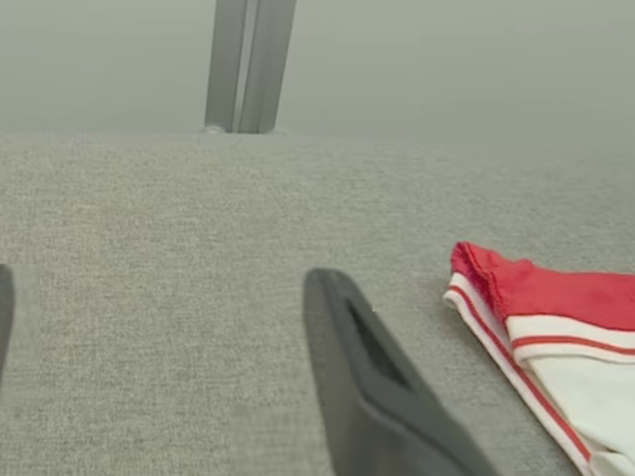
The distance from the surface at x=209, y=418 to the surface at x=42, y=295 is 3.6 inches.
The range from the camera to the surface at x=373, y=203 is 16.0 inches.
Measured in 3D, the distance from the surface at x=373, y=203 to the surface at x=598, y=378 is 6.0 inches.
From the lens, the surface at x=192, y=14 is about 28.8 inches away.
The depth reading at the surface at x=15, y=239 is 12.3 inches.
